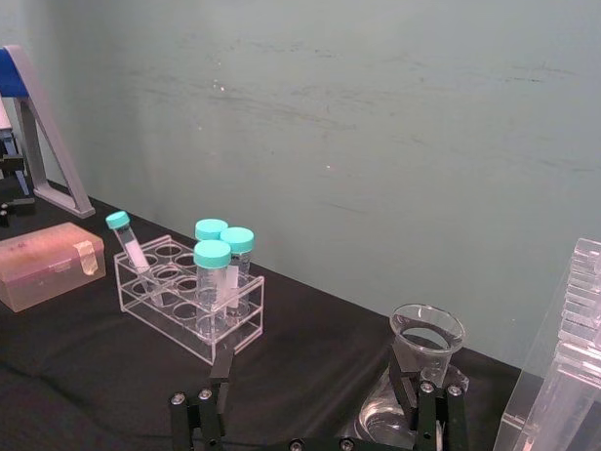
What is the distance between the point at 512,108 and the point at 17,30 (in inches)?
62.61

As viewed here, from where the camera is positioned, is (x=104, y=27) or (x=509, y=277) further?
(x=104, y=27)

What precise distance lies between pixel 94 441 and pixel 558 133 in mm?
729

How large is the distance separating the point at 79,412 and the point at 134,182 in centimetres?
106.6

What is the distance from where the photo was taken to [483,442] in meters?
0.331

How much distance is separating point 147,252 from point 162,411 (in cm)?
18.9

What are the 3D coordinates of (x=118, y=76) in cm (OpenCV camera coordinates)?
(-54.1, -44.3, 113.1)

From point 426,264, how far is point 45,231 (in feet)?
2.257

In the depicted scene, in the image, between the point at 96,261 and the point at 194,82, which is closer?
the point at 96,261

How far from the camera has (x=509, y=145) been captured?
65.7cm

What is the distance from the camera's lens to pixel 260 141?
93.7cm

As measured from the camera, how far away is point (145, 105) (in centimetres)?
111.3

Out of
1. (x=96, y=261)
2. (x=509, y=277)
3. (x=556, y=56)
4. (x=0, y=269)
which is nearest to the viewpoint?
(x=0, y=269)

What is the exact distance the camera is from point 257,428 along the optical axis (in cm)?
32.7

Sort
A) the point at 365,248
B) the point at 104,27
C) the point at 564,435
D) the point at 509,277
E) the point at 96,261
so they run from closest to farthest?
the point at 564,435
the point at 96,261
the point at 509,277
the point at 365,248
the point at 104,27

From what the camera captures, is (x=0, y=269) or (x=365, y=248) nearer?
(x=0, y=269)

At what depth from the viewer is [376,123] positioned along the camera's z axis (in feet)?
2.532

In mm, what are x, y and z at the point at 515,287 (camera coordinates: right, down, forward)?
(412, 119, 735)

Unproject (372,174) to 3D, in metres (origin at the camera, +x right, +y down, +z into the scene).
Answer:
(0.151, -0.108, 0.814)

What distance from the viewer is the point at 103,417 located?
0.319 m

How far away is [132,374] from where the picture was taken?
1.194 feet

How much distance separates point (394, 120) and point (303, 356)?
1.697ft

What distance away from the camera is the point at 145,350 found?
0.394 m
